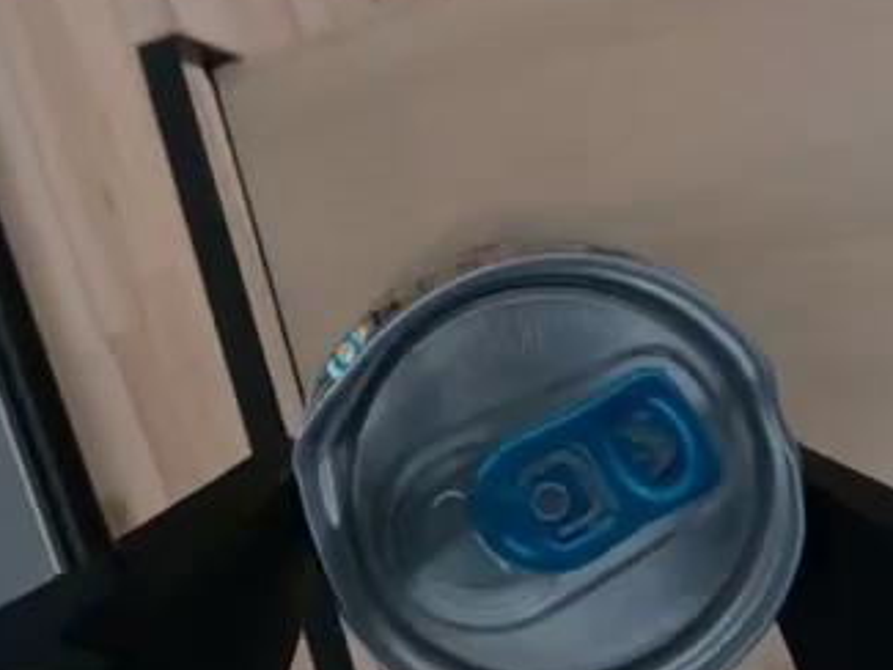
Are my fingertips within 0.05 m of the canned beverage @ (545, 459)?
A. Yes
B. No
A
